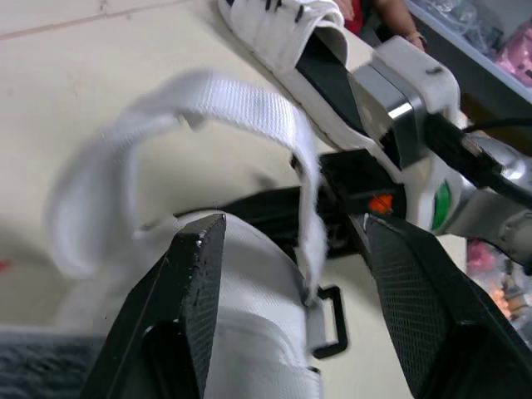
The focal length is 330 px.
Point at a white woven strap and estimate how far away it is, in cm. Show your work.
Pixel: (278, 28)
Edges: (238, 36), (343, 36)
Span in pixels = 343 - 238 = 105 px
Physical span ≈ 11.8 cm
Depth = focal length * physical span / span in pixels = 330 * 11.8 / 105 = 37.1 cm
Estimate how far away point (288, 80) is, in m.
0.35
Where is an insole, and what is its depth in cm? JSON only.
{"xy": [320, 66], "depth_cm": 36.1}
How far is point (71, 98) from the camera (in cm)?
22.6
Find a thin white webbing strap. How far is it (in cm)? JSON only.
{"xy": [100, 224], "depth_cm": 10.0}
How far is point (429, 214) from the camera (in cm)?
17.8
